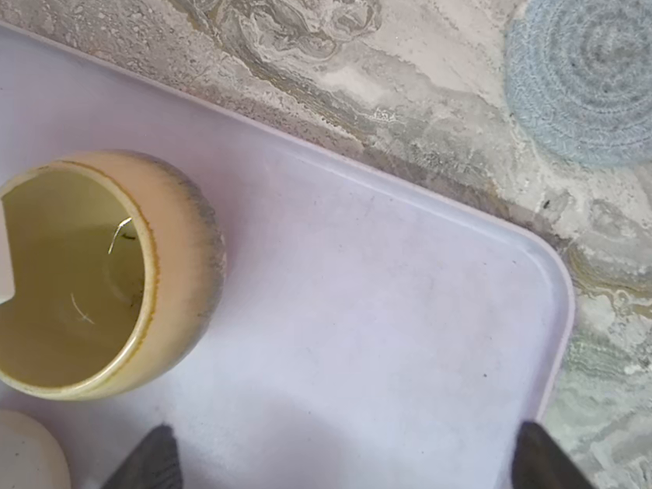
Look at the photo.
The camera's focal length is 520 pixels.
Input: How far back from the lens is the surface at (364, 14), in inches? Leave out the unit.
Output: 11.1
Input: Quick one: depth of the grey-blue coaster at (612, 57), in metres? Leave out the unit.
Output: 0.259
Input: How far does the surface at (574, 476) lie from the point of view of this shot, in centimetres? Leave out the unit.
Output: 8.8
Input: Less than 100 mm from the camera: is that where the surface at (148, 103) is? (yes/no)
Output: no
